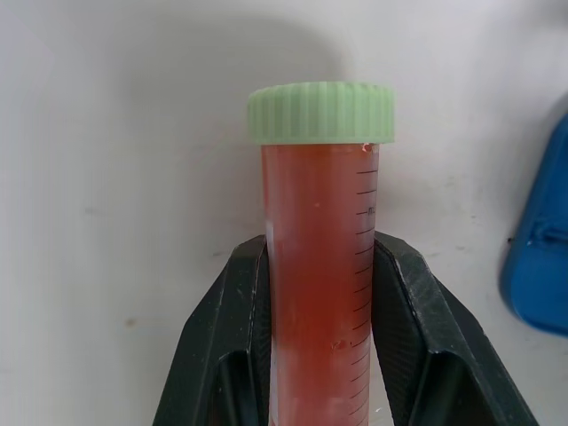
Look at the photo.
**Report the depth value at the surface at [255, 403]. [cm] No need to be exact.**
7 cm

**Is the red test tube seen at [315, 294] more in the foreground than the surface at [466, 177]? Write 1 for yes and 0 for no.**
1

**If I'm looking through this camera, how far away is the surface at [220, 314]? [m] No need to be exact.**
0.06 m

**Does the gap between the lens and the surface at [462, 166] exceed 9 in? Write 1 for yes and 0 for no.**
0

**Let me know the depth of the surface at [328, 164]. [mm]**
71 mm

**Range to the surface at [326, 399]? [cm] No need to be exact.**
9 cm

